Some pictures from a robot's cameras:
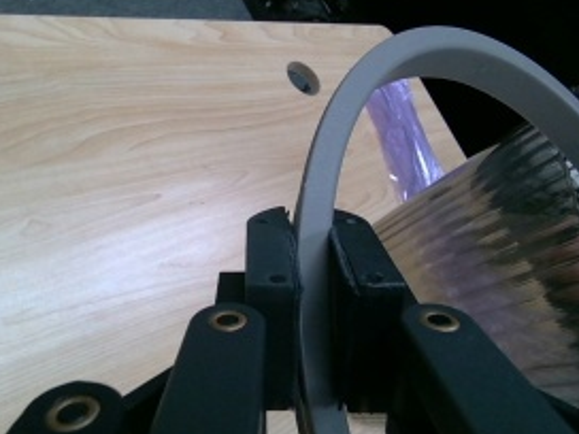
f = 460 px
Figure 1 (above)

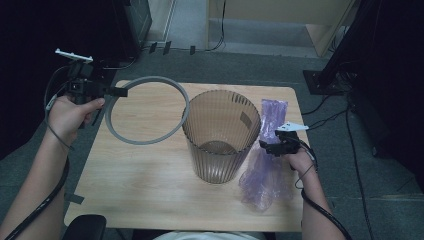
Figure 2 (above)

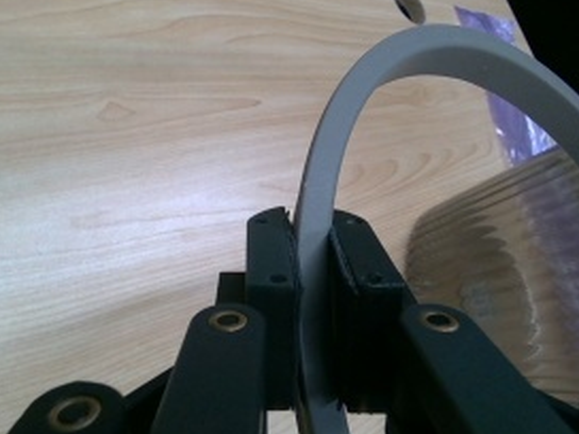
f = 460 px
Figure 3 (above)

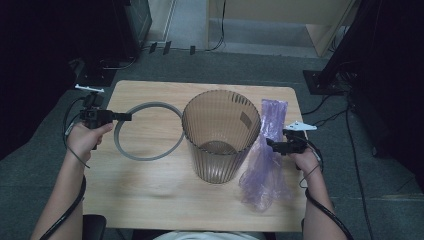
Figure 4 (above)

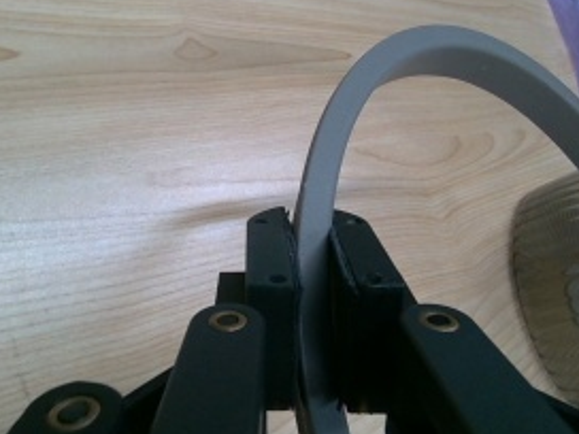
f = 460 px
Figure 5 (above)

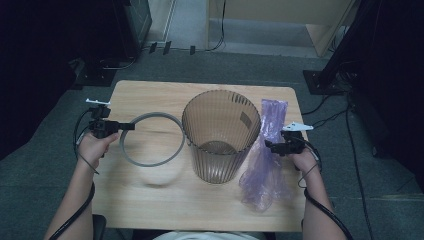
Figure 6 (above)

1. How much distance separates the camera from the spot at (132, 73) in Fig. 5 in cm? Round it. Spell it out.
Eighteen centimetres
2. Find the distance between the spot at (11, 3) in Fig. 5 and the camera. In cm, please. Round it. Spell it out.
Sixteen centimetres
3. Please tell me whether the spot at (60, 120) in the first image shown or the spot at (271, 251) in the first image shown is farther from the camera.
The spot at (60, 120) in the first image shown
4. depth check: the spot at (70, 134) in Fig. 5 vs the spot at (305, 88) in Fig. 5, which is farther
The spot at (305, 88) in Fig. 5
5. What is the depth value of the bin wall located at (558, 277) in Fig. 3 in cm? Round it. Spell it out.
Twenty-six centimetres
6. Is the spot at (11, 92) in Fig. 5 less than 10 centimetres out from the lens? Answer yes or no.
No
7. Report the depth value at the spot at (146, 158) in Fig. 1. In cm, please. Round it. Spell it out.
Thirty-nine centimetres
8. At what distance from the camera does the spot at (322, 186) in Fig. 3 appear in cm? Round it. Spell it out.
Ten centimetres
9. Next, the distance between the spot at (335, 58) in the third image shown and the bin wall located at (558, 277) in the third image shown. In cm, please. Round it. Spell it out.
Twenty-three centimetres
